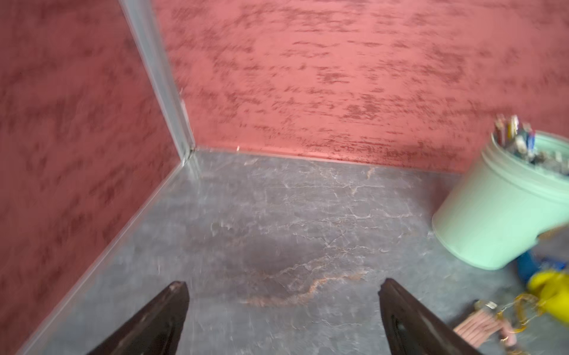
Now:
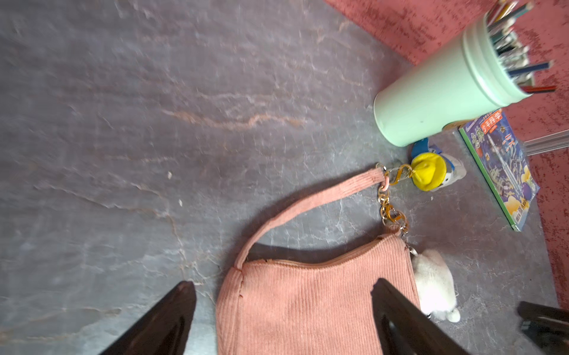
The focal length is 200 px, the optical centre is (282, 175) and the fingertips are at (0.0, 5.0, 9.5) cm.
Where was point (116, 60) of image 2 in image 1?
[209, 268]
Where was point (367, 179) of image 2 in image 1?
[474, 331]
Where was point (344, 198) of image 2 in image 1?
out of view
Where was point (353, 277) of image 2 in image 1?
out of view
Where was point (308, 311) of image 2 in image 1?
out of view
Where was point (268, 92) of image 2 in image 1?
[321, 254]
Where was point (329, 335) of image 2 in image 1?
out of view
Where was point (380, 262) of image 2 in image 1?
out of view
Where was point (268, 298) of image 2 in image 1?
out of view
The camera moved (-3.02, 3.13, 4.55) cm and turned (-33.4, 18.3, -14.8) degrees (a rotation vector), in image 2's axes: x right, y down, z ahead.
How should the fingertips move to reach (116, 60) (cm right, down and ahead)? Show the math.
In image 1: (209, 268)
Lens distortion: small, but non-square pixels can throw off triangulation
Depth by eye ≈ 20.7 cm
Right of the camera ≈ -17.2 cm
Down from the camera ≈ -11.3 cm
From the fingertips = (right, down, depth) − fingertips = (-17.2, -11.3, 20.7) − (0.0, 5.0, 9.5) = (-17.2, -16.3, 11.2) cm
Between the fingers? no
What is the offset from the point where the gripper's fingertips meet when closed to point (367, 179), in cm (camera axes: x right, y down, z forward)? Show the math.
In image 1: (474, 331)
Lens distortion: small, but non-square pixels can throw off triangulation
Depth by eye ≈ 30.0 cm
Right of the camera = (x − centre x) × depth ÷ focal length = (367 − 282) × 30.0 ÷ 200 = 12.8 cm
Down from the camera = (y − centre y) × depth ÷ focal length = (179 − 175) × 30.0 ÷ 200 = 0.6 cm
From the fingertips = (right, down, depth) − fingertips = (12.8, 0.6, 30.0) − (0.0, 5.0, 9.5) = (12.8, -4.4, 20.5) cm
Between the fingers? no
